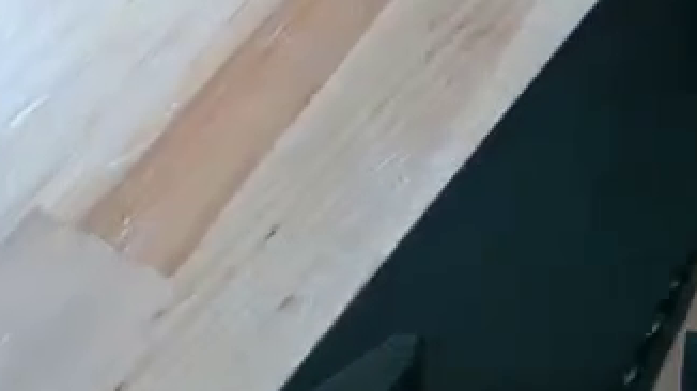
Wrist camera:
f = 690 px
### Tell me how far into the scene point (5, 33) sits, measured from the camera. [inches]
9.4

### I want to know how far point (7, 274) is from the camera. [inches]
7.9

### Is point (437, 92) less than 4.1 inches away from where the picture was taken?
no

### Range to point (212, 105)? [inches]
8.8

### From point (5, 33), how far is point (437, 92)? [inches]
5.2

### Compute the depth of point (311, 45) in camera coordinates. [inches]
9.3

